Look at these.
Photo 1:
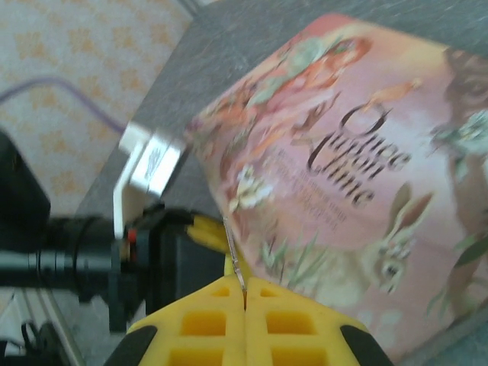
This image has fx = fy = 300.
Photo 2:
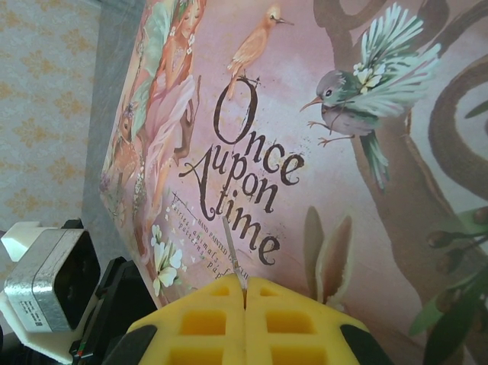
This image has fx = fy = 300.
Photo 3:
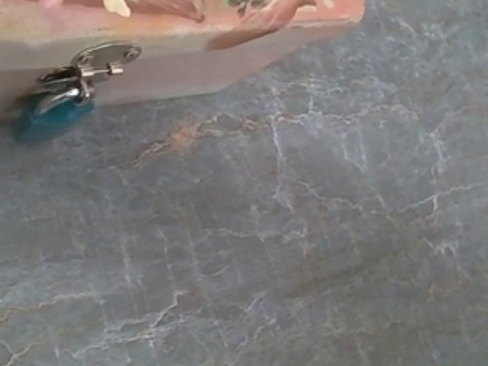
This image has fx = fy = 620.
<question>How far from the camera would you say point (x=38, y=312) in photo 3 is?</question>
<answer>around 22.2 cm</answer>
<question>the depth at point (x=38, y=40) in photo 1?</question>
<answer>around 58.3 cm</answer>
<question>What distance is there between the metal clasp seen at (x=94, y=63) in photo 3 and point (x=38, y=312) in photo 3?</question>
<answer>around 10.1 cm</answer>
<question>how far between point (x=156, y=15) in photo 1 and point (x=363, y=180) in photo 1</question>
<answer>around 74.7 cm</answer>
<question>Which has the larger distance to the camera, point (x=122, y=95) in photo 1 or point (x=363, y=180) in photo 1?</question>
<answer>point (x=122, y=95) in photo 1</answer>
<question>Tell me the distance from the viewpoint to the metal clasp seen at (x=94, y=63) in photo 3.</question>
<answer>around 17.7 cm</answer>
